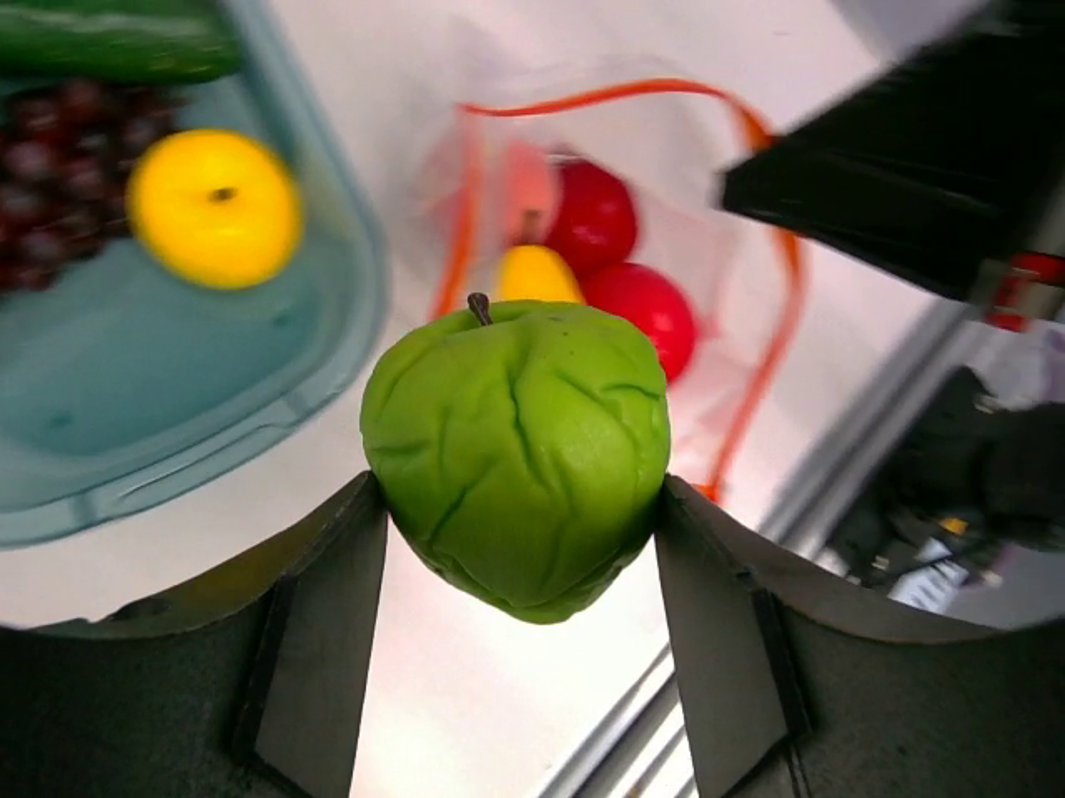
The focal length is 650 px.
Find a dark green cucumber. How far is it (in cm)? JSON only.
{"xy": [108, 40], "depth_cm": 29.6}
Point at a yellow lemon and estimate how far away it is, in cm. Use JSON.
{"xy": [212, 200], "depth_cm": 31.6}
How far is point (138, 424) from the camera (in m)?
0.360
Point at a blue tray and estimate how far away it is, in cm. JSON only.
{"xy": [145, 383], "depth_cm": 36.3}
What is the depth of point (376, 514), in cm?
13.1
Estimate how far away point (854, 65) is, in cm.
53.5
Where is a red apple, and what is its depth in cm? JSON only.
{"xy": [629, 291], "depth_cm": 35.0}
